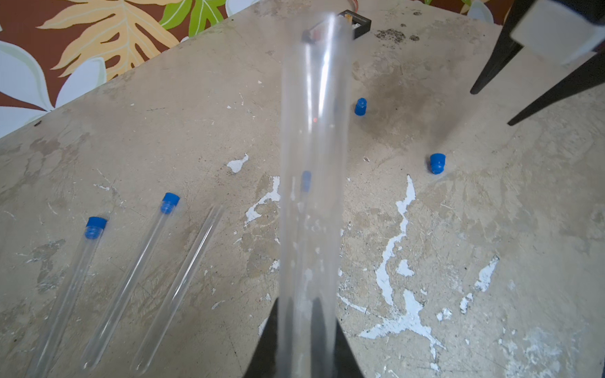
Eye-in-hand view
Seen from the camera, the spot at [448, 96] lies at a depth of 35 centimeters.
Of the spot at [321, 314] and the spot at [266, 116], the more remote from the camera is the spot at [266, 116].
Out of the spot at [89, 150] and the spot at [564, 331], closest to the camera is the spot at [564, 331].
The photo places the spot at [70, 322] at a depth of 22 centimeters.
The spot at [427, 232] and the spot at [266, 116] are 26 centimeters apart.
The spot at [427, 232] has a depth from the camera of 25 centimeters.
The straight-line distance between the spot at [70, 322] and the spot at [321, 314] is 28 centimeters.
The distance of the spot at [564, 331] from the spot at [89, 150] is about 57 centimeters.
